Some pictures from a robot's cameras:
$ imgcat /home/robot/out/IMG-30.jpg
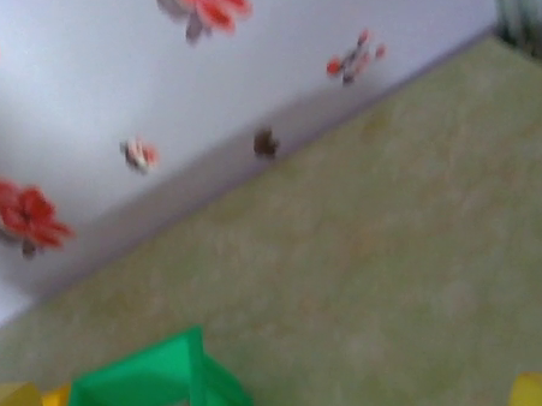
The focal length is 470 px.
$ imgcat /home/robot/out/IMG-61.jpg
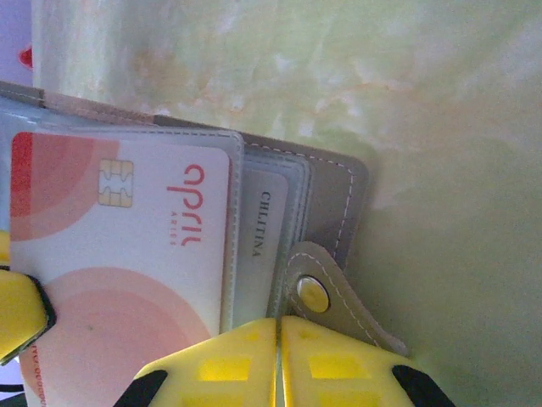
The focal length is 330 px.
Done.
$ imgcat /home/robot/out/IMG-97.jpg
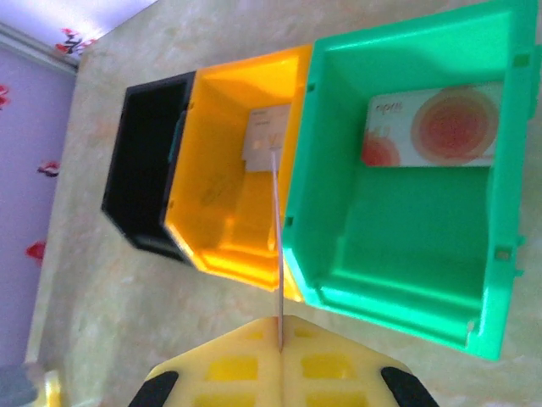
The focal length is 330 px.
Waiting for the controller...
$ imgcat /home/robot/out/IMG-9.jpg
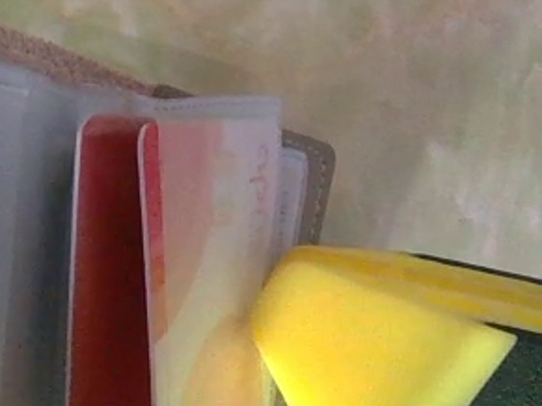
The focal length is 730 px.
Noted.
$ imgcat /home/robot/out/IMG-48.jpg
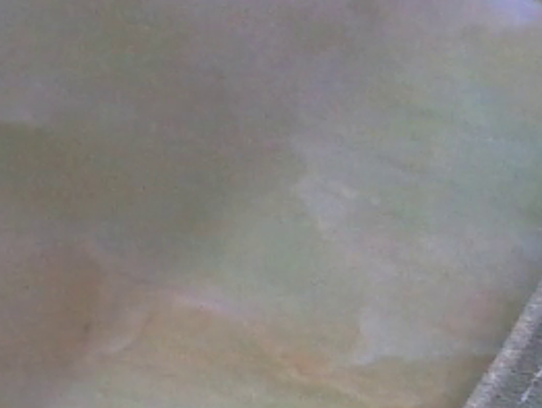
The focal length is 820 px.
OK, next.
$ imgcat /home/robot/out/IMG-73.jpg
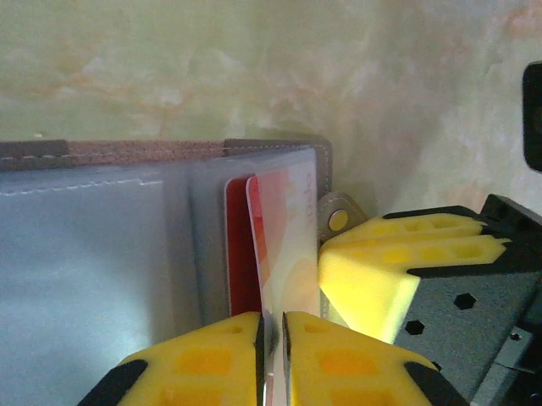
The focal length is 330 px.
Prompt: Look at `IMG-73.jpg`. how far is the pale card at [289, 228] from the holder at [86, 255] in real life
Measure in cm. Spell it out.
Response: Six centimetres

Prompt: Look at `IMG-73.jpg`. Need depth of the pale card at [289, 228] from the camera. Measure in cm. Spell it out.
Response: Eleven centimetres

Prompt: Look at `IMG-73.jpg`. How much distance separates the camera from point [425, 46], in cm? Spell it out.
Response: Seventeen centimetres

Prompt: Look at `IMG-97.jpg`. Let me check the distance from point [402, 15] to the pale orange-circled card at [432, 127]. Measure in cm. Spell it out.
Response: Eleven centimetres

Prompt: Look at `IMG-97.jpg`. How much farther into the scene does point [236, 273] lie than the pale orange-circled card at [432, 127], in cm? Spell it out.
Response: Five centimetres

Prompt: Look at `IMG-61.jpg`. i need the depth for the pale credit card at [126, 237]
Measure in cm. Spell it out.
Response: Eight centimetres

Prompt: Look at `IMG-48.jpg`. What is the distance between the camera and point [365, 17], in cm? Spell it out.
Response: Nine centimetres

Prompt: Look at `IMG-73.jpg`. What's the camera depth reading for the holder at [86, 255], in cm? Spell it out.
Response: Eight centimetres

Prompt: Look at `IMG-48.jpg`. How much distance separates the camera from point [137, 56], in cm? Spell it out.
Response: Eight centimetres

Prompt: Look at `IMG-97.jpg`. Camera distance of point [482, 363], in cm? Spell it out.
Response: Twenty centimetres

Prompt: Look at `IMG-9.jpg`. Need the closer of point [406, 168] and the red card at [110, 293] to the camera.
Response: The red card at [110, 293]

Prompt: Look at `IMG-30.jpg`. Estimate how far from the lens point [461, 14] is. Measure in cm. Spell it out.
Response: Fifty-three centimetres

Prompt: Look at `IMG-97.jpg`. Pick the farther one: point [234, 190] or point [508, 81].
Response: Point [234, 190]

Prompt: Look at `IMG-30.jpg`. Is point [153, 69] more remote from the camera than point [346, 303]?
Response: Yes

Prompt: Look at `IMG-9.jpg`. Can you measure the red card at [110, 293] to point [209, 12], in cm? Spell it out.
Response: Five centimetres

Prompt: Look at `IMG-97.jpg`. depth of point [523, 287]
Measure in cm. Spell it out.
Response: Twenty centimetres

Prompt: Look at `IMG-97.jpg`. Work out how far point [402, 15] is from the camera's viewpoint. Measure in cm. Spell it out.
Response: Twenty-seven centimetres

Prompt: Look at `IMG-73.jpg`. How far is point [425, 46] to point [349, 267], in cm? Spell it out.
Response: Thirteen centimetres

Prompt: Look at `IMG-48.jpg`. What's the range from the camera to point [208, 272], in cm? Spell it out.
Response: Eight centimetres

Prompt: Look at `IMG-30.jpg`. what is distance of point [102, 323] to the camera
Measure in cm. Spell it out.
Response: Fifty-two centimetres

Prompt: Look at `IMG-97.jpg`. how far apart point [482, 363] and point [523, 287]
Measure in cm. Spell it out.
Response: Five centimetres

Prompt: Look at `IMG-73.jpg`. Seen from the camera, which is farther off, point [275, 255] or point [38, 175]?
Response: Point [275, 255]

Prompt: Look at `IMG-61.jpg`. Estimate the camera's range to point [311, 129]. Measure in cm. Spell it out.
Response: Ten centimetres

